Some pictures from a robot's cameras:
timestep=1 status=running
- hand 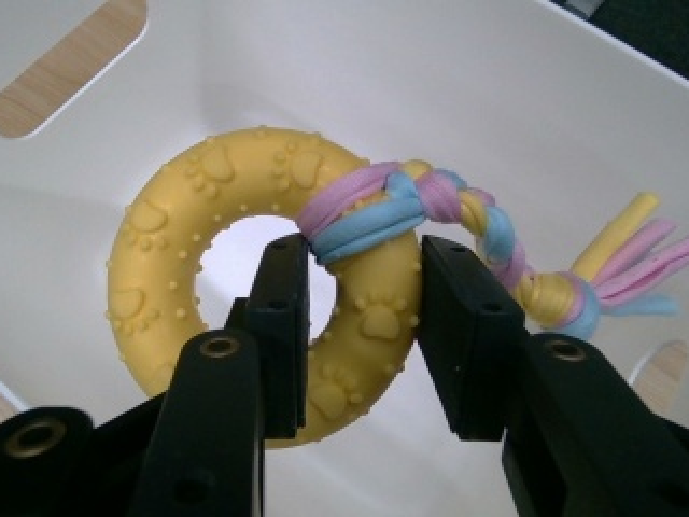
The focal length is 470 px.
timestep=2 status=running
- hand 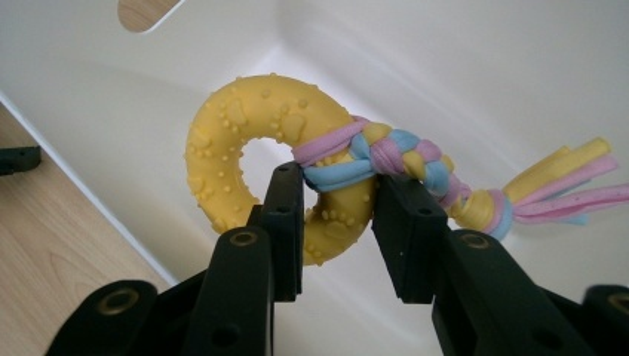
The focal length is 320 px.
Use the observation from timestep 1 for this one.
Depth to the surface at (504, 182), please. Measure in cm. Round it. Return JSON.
{"value_cm": 23}
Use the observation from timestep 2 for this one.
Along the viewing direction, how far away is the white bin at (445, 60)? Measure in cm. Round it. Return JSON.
{"value_cm": 22}
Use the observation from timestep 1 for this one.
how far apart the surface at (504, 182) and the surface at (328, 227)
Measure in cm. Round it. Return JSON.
{"value_cm": 16}
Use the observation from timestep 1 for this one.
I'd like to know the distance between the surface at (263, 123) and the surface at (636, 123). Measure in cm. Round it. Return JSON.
{"value_cm": 20}
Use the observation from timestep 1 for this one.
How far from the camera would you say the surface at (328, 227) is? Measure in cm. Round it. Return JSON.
{"value_cm": 10}
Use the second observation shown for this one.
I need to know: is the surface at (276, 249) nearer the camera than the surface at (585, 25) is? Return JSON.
{"value": true}
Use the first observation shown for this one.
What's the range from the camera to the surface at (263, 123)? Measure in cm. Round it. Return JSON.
{"value_cm": 29}
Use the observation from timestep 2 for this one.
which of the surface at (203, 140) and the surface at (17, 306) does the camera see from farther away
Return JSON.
{"value": "surface at (17, 306)"}
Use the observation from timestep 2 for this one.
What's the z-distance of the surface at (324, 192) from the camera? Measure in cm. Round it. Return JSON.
{"value_cm": 10}
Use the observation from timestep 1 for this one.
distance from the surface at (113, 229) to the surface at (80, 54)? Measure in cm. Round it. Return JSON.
{"value_cm": 14}
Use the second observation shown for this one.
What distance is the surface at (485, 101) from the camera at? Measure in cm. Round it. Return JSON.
{"value_cm": 22}
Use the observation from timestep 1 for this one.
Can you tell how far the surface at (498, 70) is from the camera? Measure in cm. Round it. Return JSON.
{"value_cm": 19}
